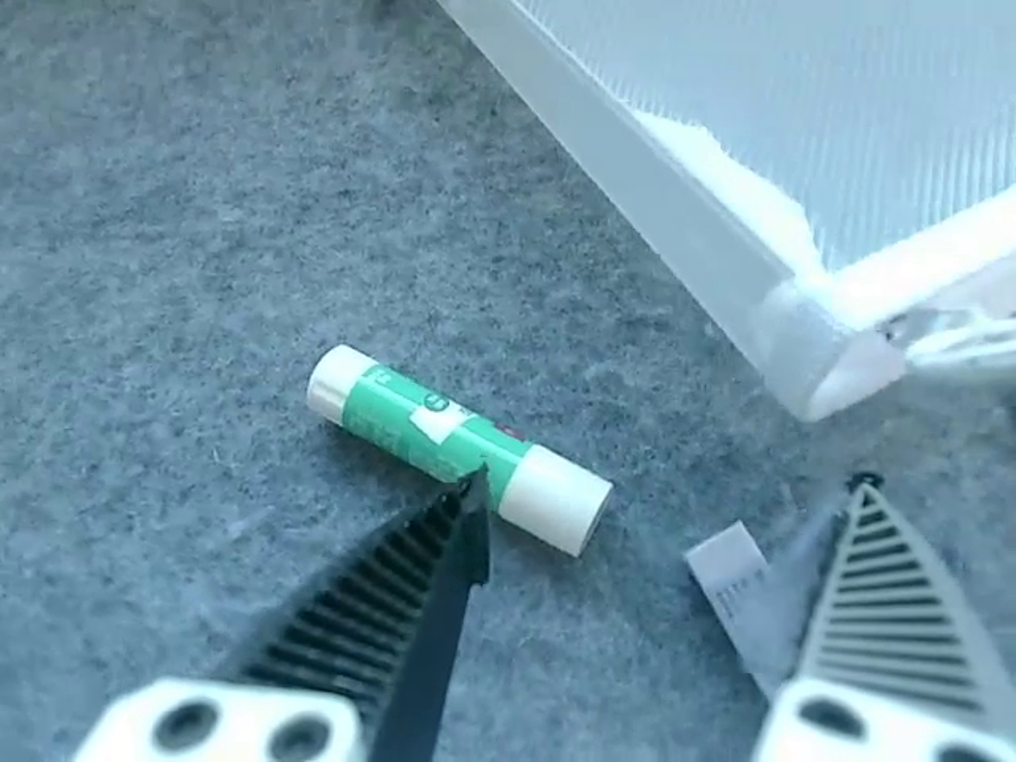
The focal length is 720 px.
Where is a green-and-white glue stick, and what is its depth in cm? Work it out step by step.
Pixel: (457, 450)
Endpoints: (313, 372), (596, 522)
Span in the image = √((596 - 313)² + (522 - 372)²) = 320 px
True span ≈ 8.5 cm
Distance = focal length · true span / span in the image = 720 · 8.5 / 320 = 19.1 cm
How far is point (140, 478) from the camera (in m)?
0.21
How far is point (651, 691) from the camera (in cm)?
17.6
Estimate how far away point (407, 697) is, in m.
0.09
